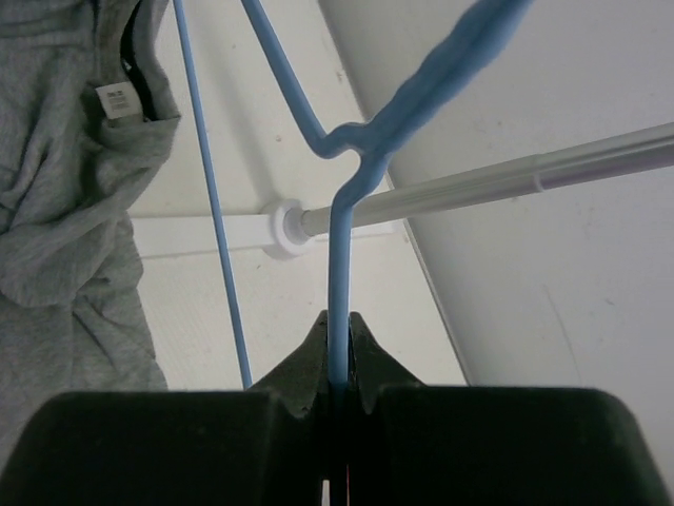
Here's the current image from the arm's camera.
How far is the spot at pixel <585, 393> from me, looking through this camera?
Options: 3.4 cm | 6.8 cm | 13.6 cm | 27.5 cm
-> 3.4 cm
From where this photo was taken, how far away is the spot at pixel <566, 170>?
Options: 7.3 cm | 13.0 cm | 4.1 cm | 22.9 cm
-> 22.9 cm
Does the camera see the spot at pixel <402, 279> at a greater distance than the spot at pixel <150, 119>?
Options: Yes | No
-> Yes
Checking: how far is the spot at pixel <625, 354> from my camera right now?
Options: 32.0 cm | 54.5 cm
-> 54.5 cm
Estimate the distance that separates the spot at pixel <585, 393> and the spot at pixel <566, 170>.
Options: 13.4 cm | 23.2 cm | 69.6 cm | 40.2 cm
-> 23.2 cm
